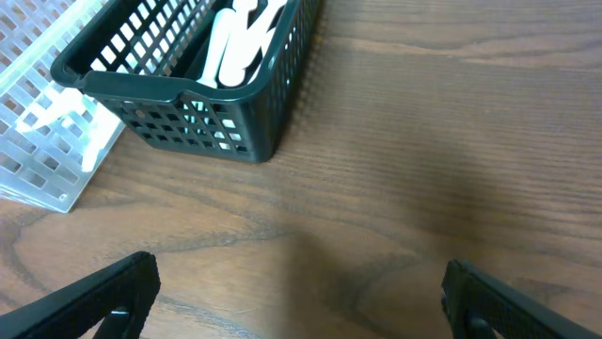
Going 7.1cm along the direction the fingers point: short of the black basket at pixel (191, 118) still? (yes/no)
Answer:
Yes.
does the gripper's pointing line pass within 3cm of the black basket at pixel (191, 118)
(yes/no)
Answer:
No.
